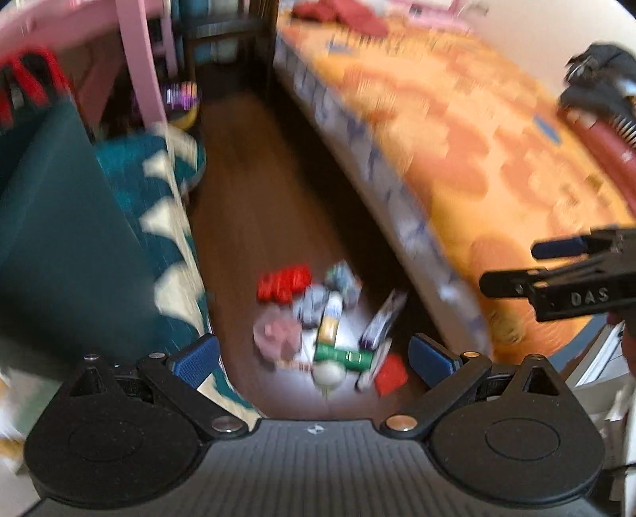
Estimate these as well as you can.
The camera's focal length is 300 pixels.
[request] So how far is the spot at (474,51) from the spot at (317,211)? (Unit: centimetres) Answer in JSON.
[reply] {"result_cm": 131.9}
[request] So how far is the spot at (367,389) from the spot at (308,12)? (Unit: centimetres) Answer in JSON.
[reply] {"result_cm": 138.3}
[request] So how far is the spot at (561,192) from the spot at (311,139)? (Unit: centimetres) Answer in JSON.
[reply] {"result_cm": 94.1}
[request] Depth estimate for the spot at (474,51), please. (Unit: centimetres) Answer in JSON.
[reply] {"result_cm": 112.5}
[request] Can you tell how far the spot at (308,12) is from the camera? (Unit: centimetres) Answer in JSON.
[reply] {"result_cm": 89.6}
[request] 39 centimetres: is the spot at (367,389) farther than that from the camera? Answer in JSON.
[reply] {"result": true}
